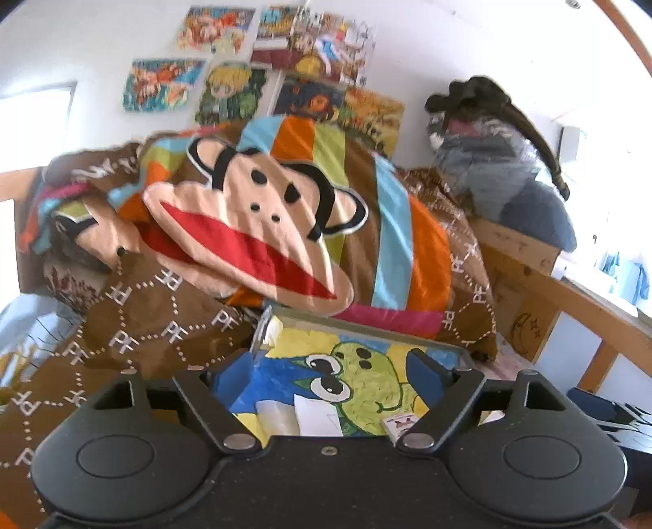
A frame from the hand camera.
**Tell which is farther away: the spot at (165, 355) or the heaped monkey-face blanket at (253, 240).**
Out of the spot at (165, 355) and the heaped monkey-face blanket at (253, 240), the one further from the camera is the heaped monkey-face blanket at (253, 240).

**Farther one, the spot at (534, 200) or the spot at (514, 404)?**
Of the pair the spot at (534, 200) and the spot at (514, 404), the one farther out is the spot at (534, 200).

**depth check: the spot at (203, 484) beyond the spot at (375, 270)? Return a boolean.**
False

